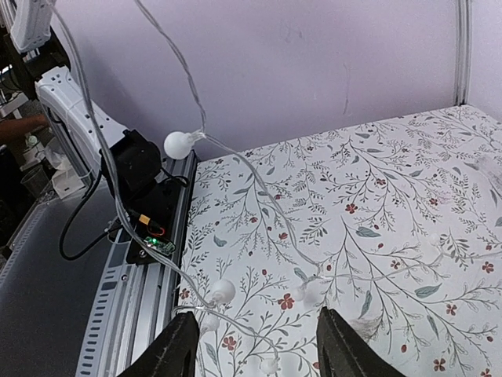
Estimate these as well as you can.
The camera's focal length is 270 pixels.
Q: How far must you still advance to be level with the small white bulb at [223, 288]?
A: About 16.1cm along the axis.
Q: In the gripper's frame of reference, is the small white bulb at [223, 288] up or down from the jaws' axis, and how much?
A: Go 15.2cm down.
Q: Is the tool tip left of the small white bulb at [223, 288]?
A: No
